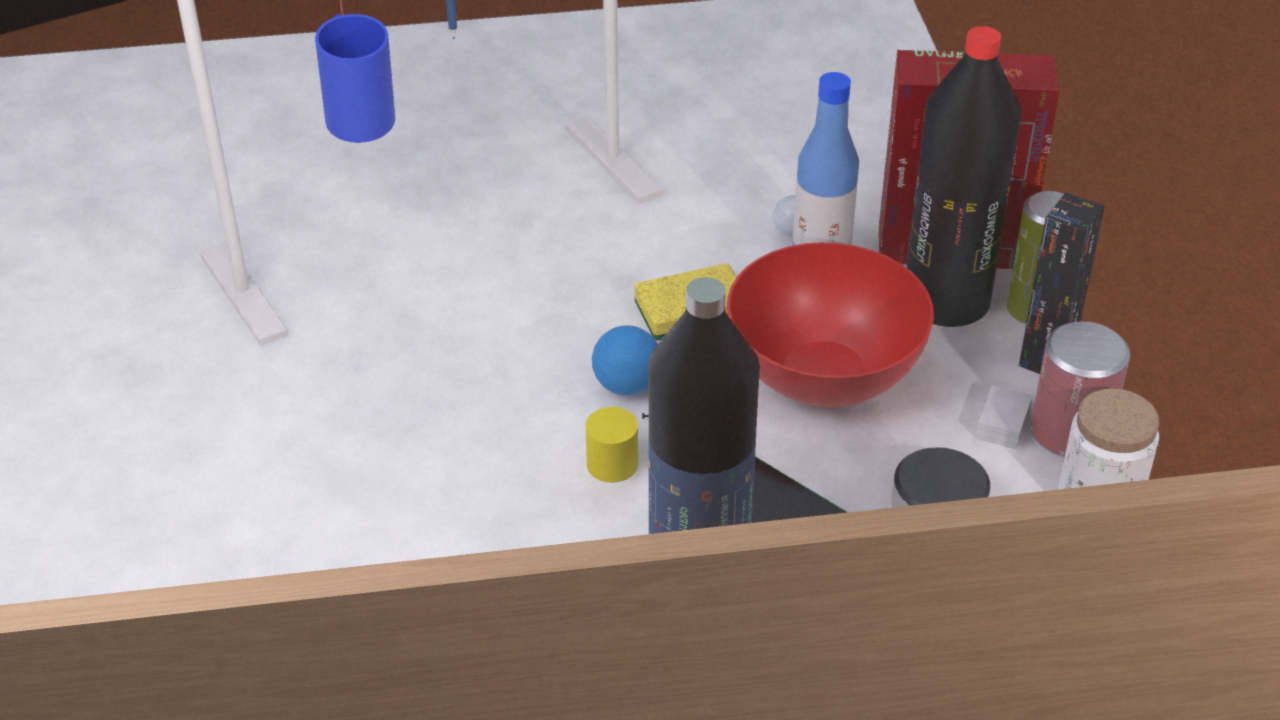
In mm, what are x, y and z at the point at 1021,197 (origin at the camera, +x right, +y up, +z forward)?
(379, 162, 1850)

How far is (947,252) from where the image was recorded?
178.7 cm

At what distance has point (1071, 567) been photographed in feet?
3.594

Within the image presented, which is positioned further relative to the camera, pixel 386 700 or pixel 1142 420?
pixel 1142 420

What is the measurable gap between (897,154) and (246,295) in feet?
2.178

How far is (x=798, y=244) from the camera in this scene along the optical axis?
1.815 meters

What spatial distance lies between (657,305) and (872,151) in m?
0.375

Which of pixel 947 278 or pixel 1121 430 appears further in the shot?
pixel 947 278

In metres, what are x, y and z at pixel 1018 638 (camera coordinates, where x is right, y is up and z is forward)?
(0.231, -0.170, 1.135)

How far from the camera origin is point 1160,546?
109.4cm

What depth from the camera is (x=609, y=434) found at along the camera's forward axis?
1.668m

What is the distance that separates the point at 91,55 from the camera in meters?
2.212

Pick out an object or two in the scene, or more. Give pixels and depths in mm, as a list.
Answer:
- bottle [827, 170]: 1797 mm
- mug [355, 77]: 1721 mm

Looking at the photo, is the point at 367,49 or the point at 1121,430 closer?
the point at 1121,430

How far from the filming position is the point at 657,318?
182.3 cm

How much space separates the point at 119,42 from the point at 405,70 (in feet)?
6.181

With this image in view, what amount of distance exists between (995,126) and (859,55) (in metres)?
0.538

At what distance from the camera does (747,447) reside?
1.492m
